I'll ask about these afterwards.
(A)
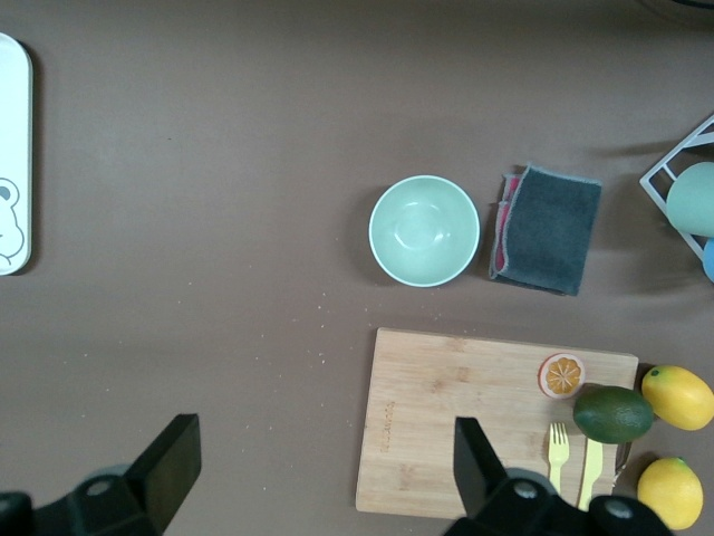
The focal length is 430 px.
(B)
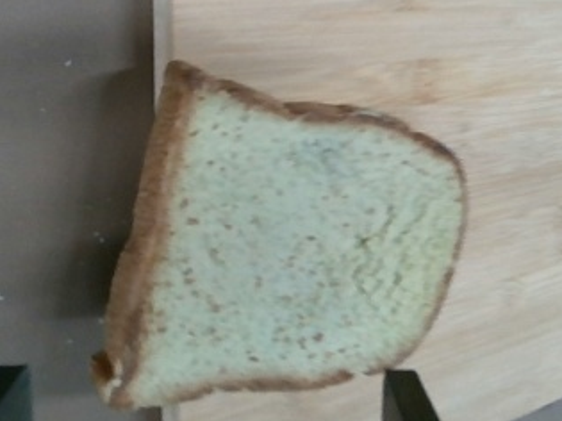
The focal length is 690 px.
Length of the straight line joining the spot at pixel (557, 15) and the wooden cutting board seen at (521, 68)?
approximately 3.0 centimetres
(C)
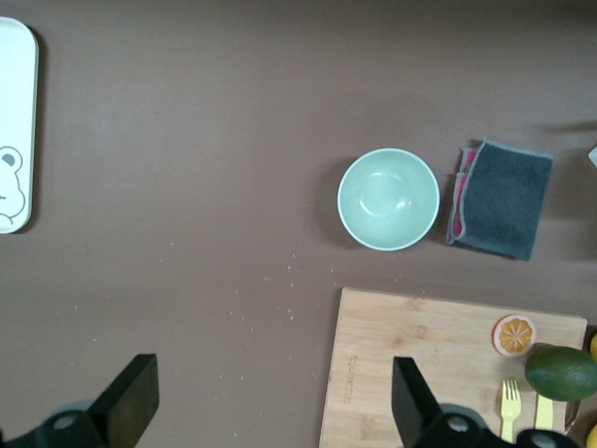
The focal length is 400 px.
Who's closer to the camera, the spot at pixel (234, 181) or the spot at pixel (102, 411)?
the spot at pixel (102, 411)
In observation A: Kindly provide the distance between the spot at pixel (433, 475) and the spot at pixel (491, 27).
approximately 54.4 centimetres
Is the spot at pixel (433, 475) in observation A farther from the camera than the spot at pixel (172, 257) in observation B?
yes
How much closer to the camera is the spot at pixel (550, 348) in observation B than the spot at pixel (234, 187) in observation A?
12.1 centimetres
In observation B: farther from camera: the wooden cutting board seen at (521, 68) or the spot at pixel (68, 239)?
the wooden cutting board seen at (521, 68)
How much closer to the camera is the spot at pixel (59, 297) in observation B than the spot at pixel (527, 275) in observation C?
28.3 centimetres
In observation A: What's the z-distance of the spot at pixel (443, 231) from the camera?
approximately 50.0 centimetres
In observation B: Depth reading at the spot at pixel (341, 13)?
approximately 24.6 centimetres
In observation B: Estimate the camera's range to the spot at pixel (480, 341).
approximately 35.1 centimetres
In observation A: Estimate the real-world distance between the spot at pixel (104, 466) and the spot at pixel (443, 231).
approximately 51.3 centimetres
